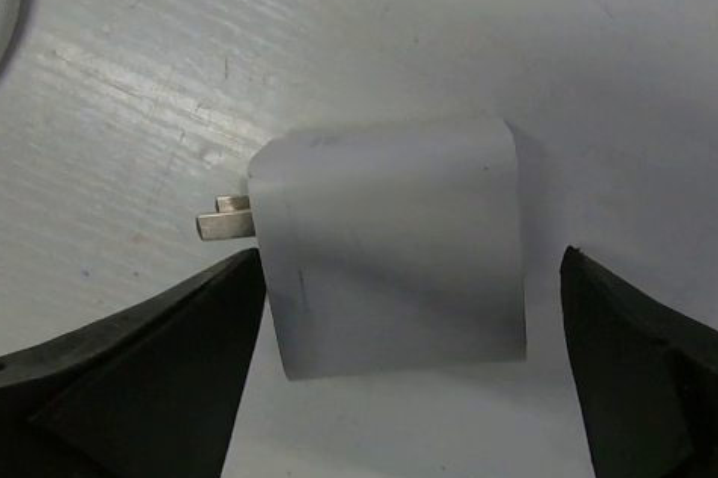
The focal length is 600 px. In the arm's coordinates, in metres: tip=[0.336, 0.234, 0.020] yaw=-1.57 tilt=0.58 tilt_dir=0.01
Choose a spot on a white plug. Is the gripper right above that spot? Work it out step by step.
White plug: pixel (390, 256)
Where the gripper would land: (409, 264)
Gap right in the image ≈ -0.003 m
Gap up in the image ≈ 0.011 m
Image right, in the arm's axes = (cos(yaw), sin(yaw)) = (cos(-1.57), sin(-1.57)) = (0.001, -1.000)
Image up, in the arm's axes = (-sin(yaw), cos(yaw)) = (1.000, 0.001)
Move = gap right × image right + gap up × image up = -0.003 × (0.001, -1.000) + 0.011 × (1.000, 0.001) = (0.011, 0.003) m
New position = tip + move = (0.336, 0.234) + (0.011, 0.003) = (0.347, 0.237) m
Distance to move = √(0.011² + 0.003²) = 0.011 m
Lined up (within 0.02 m)? 0.011 < 0.02, so yes
